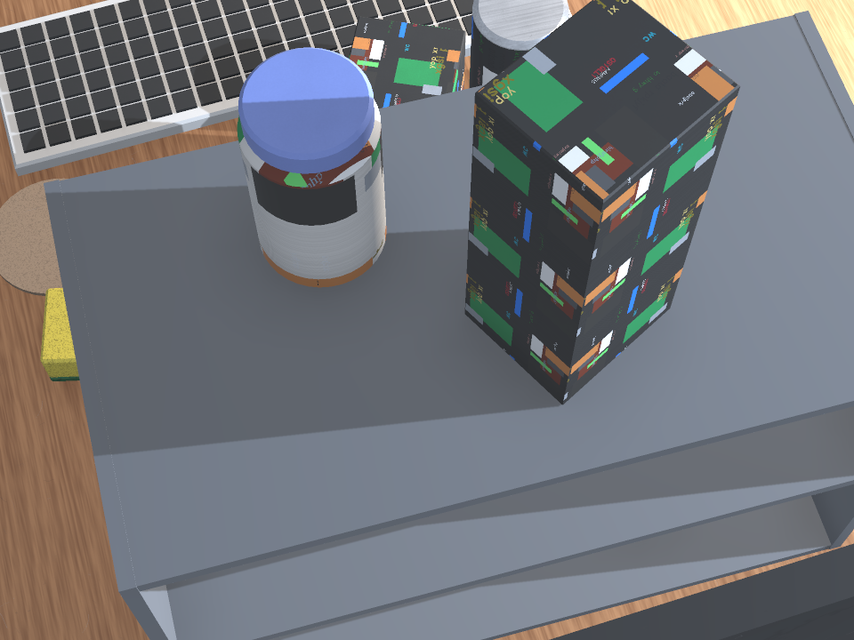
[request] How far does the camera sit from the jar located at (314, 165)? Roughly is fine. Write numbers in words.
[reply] sixty-five centimetres
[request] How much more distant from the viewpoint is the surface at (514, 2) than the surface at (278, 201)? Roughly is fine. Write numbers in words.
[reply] thirty-five centimetres
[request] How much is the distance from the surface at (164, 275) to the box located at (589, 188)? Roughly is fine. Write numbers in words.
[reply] twenty-eight centimetres
